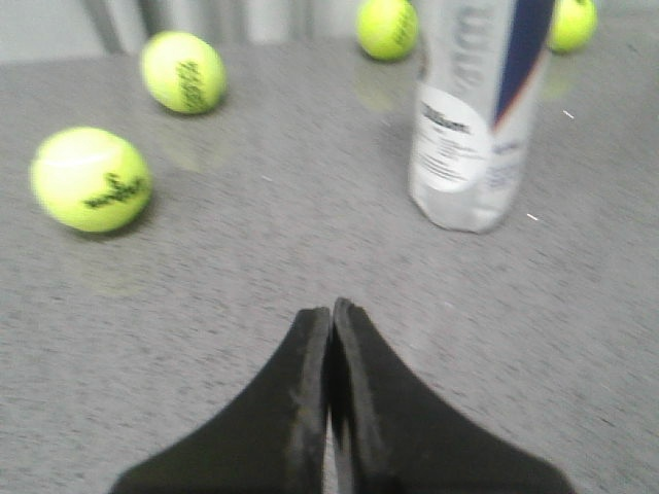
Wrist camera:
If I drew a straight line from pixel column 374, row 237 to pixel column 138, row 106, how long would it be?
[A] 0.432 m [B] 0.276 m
[B]
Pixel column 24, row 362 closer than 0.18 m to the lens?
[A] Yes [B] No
[B]
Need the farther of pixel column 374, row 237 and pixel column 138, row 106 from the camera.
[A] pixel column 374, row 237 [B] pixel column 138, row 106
[B]
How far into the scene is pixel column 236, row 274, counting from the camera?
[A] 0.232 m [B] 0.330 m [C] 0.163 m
[B]
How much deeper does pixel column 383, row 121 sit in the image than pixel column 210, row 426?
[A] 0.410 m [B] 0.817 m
[A]
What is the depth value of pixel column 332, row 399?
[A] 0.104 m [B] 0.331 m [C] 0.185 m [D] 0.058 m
[A]
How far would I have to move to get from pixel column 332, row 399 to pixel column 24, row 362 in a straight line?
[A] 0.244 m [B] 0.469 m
[A]
